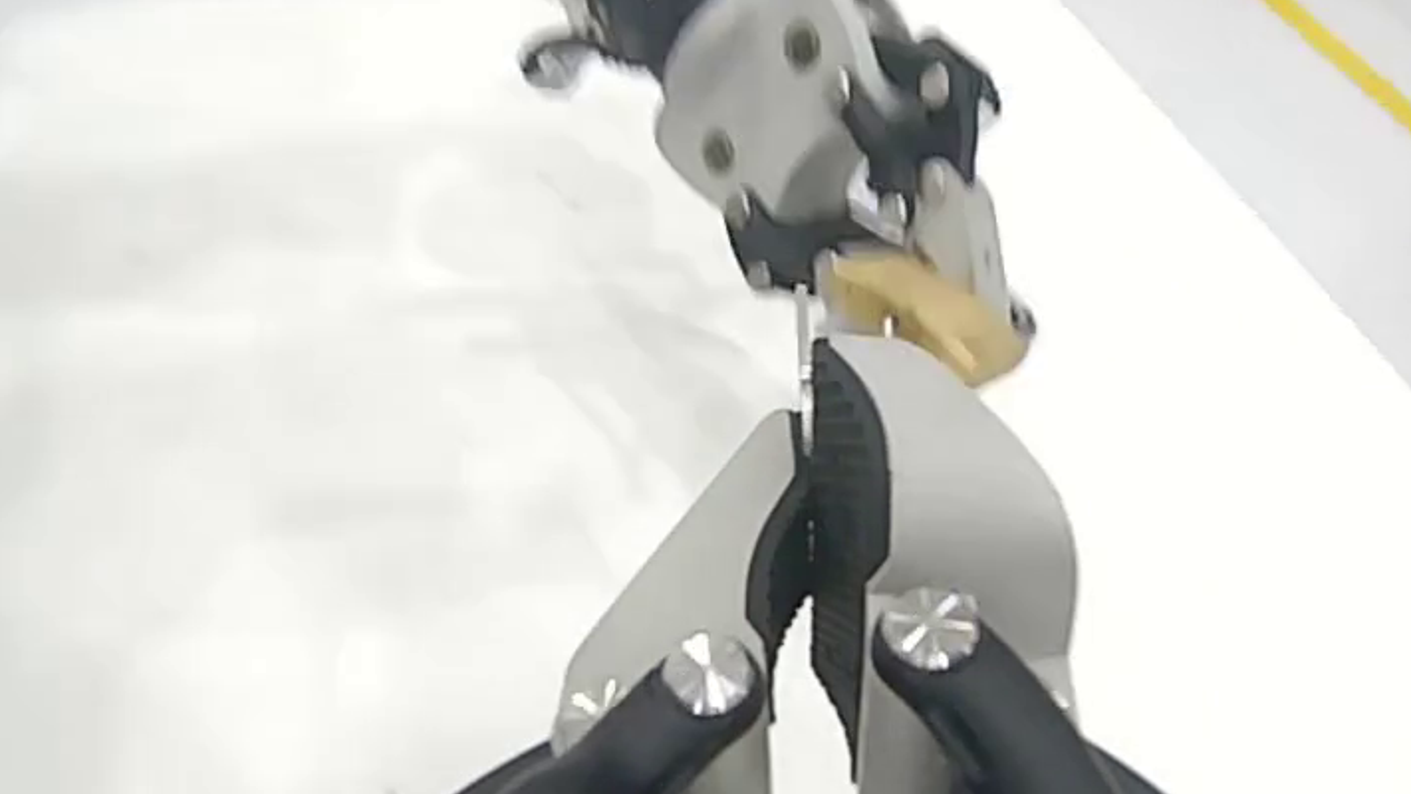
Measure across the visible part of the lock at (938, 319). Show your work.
Actual span ≈ 5.7 cm
Endpoints: (826, 266), (1023, 359)
Apparent span = √((1023 − 826)² + (359 − 266)²) = 218 px
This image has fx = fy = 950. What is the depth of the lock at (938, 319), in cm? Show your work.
Depth = focal length × actual span ÷ apparent span = 950 × 5.7 ÷ 218 = 24.8 cm
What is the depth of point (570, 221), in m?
0.45
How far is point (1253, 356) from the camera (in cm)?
44.7
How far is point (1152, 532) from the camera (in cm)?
38.0
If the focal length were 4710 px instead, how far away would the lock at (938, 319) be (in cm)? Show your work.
Depth = focal length × actual span ÷ apparent span = 4710 × 5.7 ÷ 218 = 123.2 cm
